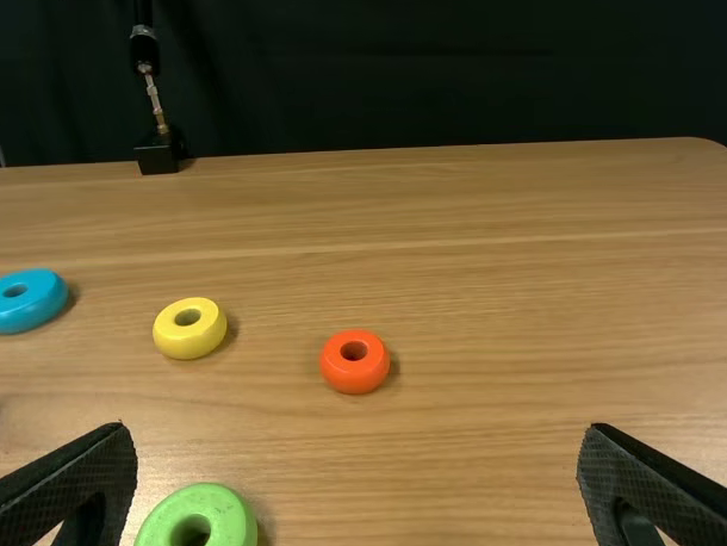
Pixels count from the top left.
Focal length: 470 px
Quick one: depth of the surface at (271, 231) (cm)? Depth: 44.5 centimetres.
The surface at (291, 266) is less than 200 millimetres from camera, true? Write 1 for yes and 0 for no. 0
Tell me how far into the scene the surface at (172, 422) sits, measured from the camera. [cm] The surface at (172, 422) sits about 26.9 centimetres away.
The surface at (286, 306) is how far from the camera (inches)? Estimated at 13.9 inches.
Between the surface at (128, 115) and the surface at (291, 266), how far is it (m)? About 0.448 metres apart.
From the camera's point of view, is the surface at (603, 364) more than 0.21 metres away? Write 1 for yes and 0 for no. 1
